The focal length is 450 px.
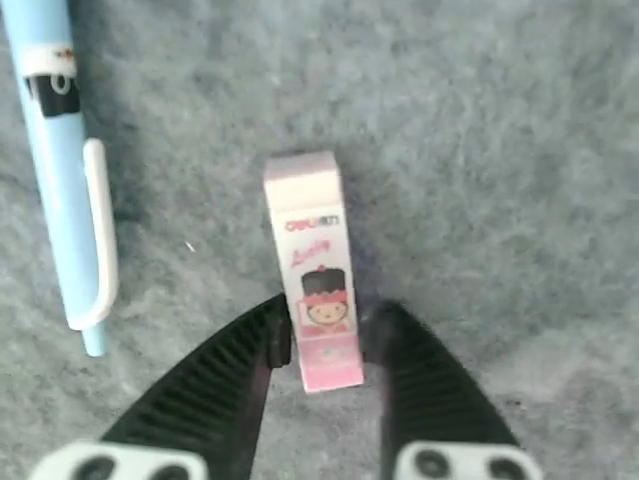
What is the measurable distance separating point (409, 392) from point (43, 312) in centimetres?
10.4

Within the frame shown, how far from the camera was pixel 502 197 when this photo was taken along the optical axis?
0.113 m

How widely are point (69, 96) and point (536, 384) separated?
0.147 metres

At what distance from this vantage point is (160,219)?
116 millimetres

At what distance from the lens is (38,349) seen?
13.5 cm

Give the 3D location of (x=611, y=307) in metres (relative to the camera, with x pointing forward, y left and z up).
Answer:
(0.125, -0.082, -0.020)

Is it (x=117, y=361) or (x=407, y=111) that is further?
(x=117, y=361)

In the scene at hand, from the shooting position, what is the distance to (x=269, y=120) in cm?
10.5

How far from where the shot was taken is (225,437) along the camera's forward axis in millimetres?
81

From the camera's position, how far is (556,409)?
142mm

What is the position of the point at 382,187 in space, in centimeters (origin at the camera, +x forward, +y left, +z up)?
(11.2, -1.7, 1.2)

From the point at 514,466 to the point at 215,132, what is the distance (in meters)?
0.089

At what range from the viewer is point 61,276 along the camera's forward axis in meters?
0.112

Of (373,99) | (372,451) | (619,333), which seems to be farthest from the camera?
(372,451)

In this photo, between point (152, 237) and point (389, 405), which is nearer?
point (389, 405)

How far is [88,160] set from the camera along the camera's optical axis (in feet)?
0.335

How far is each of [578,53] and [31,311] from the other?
0.502ft

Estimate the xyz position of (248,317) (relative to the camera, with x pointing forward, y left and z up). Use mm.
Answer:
(112, 17, -20)

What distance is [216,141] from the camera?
0.107 meters

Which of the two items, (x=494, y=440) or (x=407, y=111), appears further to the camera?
(x=407, y=111)

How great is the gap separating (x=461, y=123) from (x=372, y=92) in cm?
2.2

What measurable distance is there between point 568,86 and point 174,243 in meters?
0.101

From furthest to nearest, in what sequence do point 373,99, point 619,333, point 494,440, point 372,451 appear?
point 372,451 > point 619,333 > point 373,99 > point 494,440
